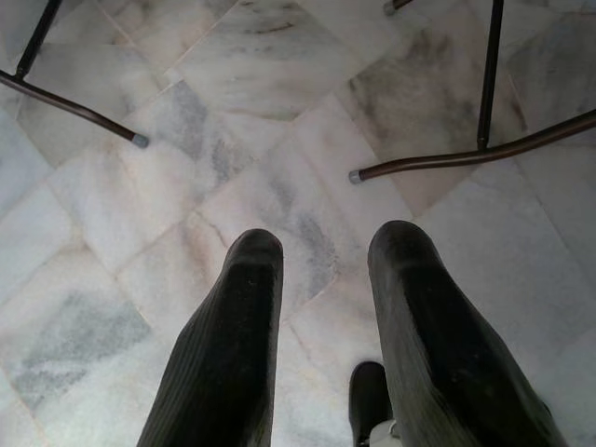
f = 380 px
The straight-line distance between the floor @ (x=262, y=75) and the surface at (x=363, y=331) is 56 cm.
The straight-line distance between the surface at (x=36, y=413) and the surface at (x=525, y=224) is 94 cm.
The straight-line distance between the surface at (x=169, y=248) and the surface at (x=527, y=315) is 65 cm.
The straight-line distance between the surface at (x=303, y=29) and the surface at (x=229, y=89) is 22 cm.
The z-distance from the camera to the floor @ (x=262, y=75) is 81 cm.
The camera sees the surface at (x=229, y=89) at a depth of 81 cm.
Along the camera's viewing axis, the surface at (x=303, y=29) is 85 cm out.
The depth of the surface at (x=527, y=315) is 64 cm.
